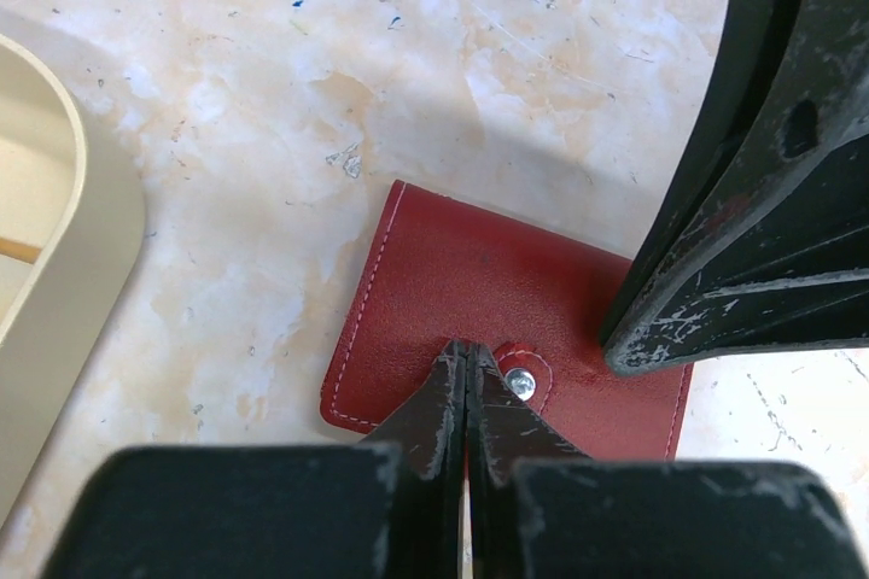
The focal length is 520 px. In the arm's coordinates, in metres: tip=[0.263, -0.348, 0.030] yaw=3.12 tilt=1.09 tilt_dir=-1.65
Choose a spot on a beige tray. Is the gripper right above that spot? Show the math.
Beige tray: pixel (44, 189)
Spot straight below the gripper: (460, 362)
Offset right in the picture: about -0.126 m
Offset up in the picture: about 0.047 m
Picture right, in the arm's axes = (cos(yaw), sin(yaw)) = (cos(3.12), sin(3.12)) = (-1.000, 0.022)
Picture up, in the arm's axes = (-sin(yaw), cos(yaw)) = (-0.022, -1.000)
Move = offset right * picture right + offset up * picture up = -0.126 * (-1.000, 0.022) + 0.047 * (-0.022, -1.000) = (0.125, -0.050) m
Target = tip + move = (0.263, -0.348) + (0.125, -0.050) = (0.388, -0.398) m
Length of the move = sqrt(0.125^2 + (-0.050)^2) = 0.135 m
Lined up (within 0.02 m)? 0.135 >= 0.02, so no
